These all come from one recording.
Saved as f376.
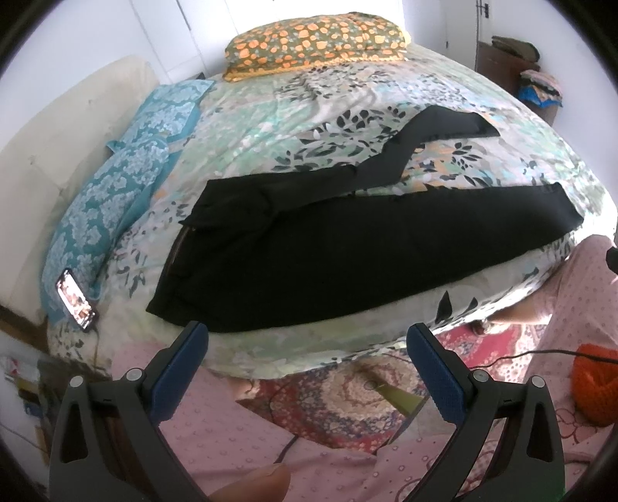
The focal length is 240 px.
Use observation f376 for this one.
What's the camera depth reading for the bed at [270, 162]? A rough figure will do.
55 centimetres
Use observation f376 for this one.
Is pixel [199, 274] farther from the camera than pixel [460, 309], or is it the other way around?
Pixel [199, 274]
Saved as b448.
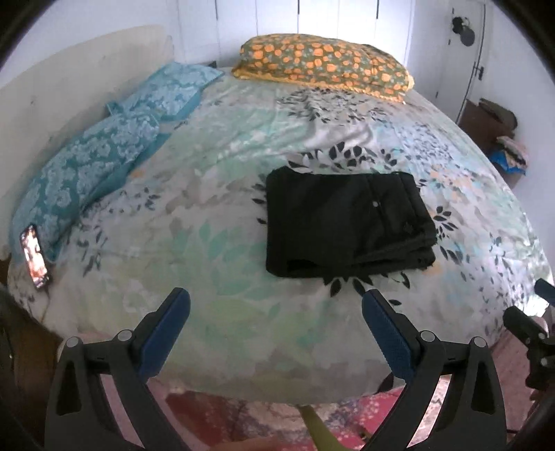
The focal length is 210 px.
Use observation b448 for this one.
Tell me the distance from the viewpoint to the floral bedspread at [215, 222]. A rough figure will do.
41 centimetres
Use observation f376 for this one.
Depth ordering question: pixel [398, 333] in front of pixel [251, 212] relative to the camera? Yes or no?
Yes
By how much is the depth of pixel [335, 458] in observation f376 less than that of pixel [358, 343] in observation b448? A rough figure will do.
8 centimetres
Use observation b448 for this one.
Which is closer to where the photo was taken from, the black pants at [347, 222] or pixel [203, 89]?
The black pants at [347, 222]
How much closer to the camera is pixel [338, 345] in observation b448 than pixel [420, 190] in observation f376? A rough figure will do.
14 centimetres
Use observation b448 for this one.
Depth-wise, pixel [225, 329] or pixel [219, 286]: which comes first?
Pixel [225, 329]
